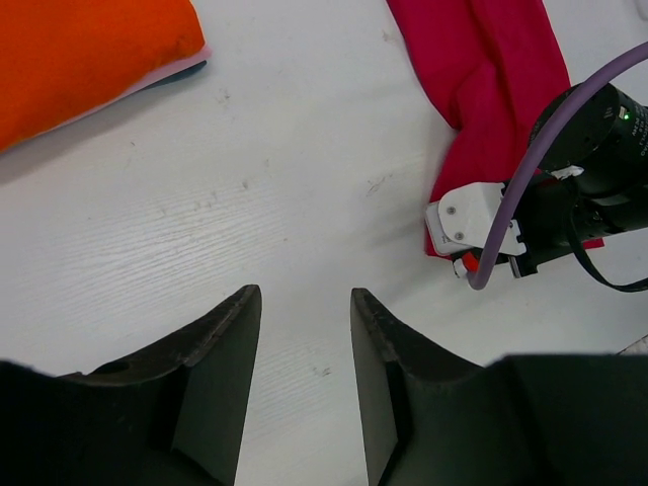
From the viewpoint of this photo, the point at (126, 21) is 27.8 cm away.
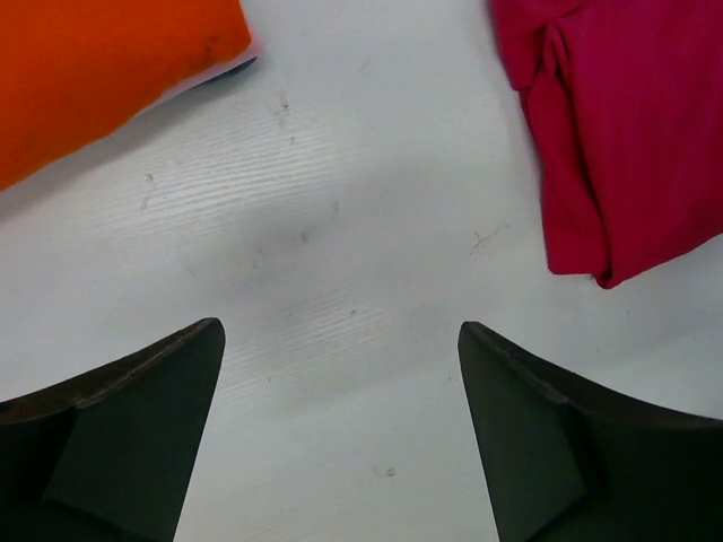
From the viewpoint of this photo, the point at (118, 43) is 19.5 cm away.
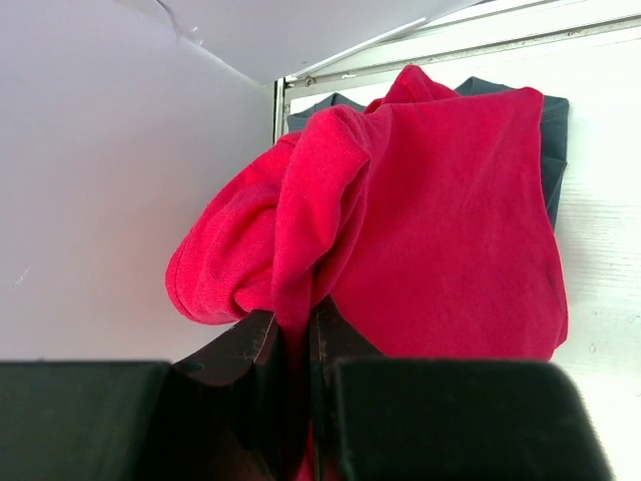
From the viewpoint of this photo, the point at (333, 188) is 11.4 cm away.
